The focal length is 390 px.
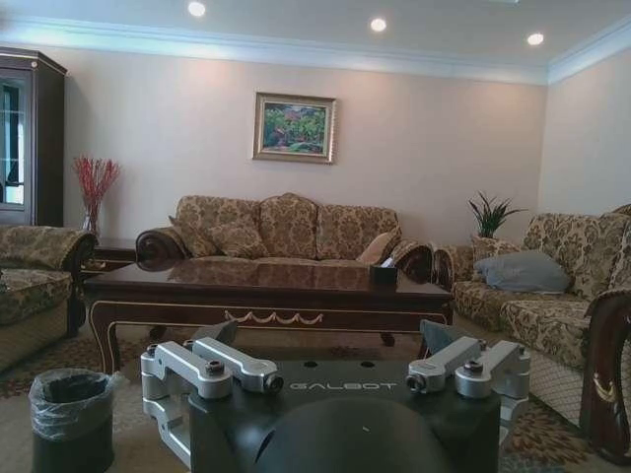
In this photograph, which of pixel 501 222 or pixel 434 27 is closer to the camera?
pixel 434 27

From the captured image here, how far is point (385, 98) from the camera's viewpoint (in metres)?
3.783

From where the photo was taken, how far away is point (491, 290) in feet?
7.324

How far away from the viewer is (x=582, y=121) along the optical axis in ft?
11.212

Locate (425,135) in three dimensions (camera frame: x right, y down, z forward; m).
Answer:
(1.144, -1.037, 3.832)

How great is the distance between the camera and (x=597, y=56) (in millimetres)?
3290

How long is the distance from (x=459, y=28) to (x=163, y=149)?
2862mm

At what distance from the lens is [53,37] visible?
11.584 ft

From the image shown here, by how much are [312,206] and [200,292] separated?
78.63 inches

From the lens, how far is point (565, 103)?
11.943ft

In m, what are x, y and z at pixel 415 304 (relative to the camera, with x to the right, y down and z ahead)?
(0.491, 0.302, 1.802)

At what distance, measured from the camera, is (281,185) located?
12.358 ft

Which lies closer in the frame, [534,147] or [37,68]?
[37,68]

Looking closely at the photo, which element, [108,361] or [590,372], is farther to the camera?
[108,361]

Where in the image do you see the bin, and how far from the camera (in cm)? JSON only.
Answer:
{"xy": [69, 419], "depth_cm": 109.4}

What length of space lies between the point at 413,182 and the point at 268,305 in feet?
8.443

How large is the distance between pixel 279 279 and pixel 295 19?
2464 mm

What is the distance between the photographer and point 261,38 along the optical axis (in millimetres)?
3632
